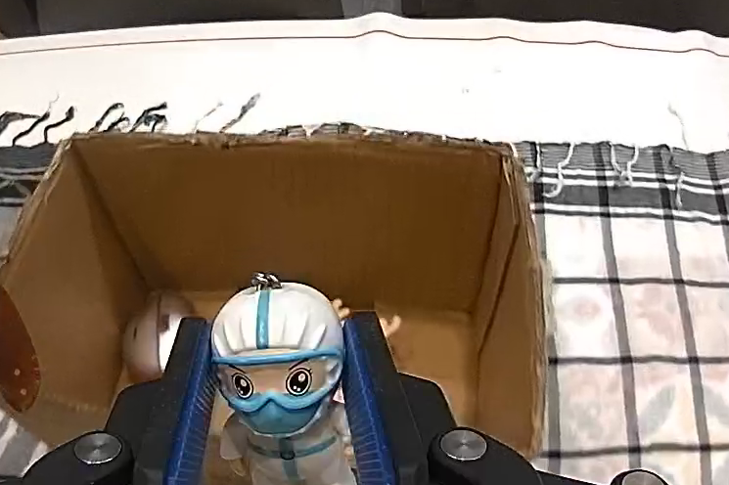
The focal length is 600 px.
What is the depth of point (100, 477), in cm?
7.3
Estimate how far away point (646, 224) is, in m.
0.386
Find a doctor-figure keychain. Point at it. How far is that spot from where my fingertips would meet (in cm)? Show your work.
Where the fingertips would meet: at (280, 344), depth ≈ 12.9 cm
Doctor-figure keychain: at (279, 331), depth ≈ 11.1 cm
Ahead = object depth − fingertip depth = 11.1 − 12.9 = -1.8 cm
Right of the fingertips ≈ 0.0 cm
Down from the fingertips ≈ -0.7 cm
Total distance = √(ahead² + right² + down²) = √((-1.8)² + 0.0² + (-0.7)²) = 1.9 cm
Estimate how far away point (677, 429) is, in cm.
28.3
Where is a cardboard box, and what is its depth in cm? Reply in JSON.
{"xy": [415, 230], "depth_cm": 31.2}
